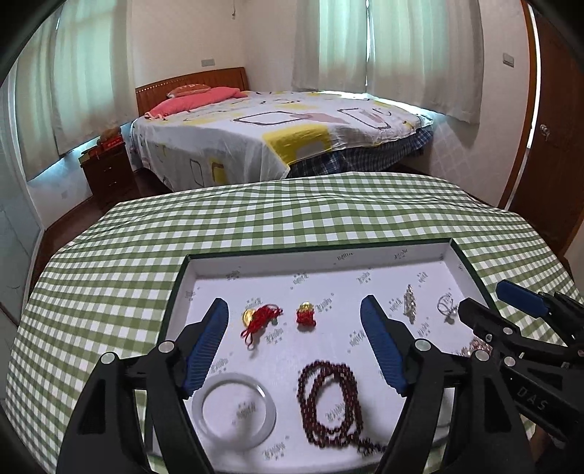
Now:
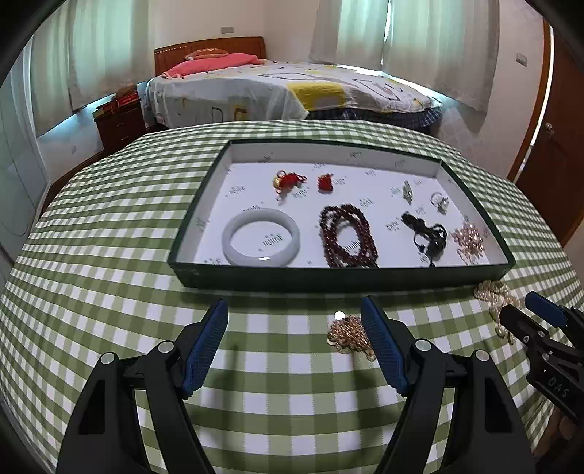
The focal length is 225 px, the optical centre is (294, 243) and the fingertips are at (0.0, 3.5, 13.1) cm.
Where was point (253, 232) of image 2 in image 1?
[225, 398]
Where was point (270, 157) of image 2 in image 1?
[239, 272]
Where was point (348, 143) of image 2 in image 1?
[334, 244]
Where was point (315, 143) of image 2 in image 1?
[292, 251]
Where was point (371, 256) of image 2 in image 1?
[355, 430]
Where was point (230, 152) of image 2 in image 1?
[190, 271]
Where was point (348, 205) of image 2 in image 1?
[331, 364]
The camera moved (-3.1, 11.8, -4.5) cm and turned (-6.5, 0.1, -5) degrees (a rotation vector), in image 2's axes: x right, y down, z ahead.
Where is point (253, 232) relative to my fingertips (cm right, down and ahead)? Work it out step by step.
In image 1: (225, 398)
Lens distortion: too large to triangulate
Estimated depth: about 20.6 cm
Right of the camera = (x - centre x) * depth / focal length = (253 - 294) * 20.6 / 225 = -3.8 cm
Down from the camera = (y - centre y) * depth / focal length = (232 - 243) * 20.6 / 225 = -1.0 cm
Offset = (right, down, depth) - fingertips = (-3.8, -1.0, 20.6) - (0.0, 3.5, 13.1) = (-3.8, -4.5, 7.5) cm
Between the fingers? no
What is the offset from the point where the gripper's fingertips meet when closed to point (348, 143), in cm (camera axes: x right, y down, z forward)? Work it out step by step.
In image 1: (334, 244)
Lens distortion: too large to triangulate
Estimated depth: about 28.2 cm
Right of the camera: about 7.4 cm
Down from the camera: about -13.9 cm
Offset = (right, down, depth) - fingertips = (7.4, -13.9, 28.2) - (0.0, 3.5, 13.1) = (7.4, -17.4, 15.1) cm
Between the fingers? no
